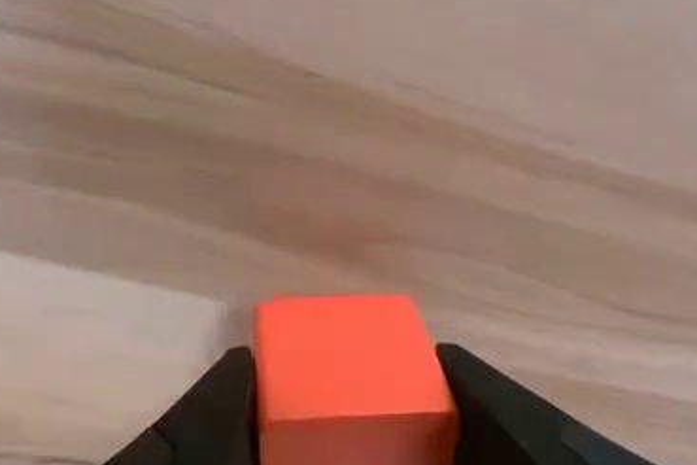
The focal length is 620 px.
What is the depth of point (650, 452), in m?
0.164
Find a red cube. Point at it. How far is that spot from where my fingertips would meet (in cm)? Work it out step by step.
Where the fingertips would meet: pixel (346, 372), depth ≈ 10.9 cm
Red cube: pixel (350, 416), depth ≈ 8.2 cm
Ahead = object depth - fingertip depth = 8.2 - 10.9 = -2.7 cm
Right of the fingertips ≈ -0.2 cm
Down from the fingertips ≈ 0.1 cm
Distance = √(ahead² + right² + down²) = √((-2.7)² + (-0.2)² + 0.1²) = 2.7 cm
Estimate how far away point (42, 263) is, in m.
0.128
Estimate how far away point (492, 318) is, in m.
0.140
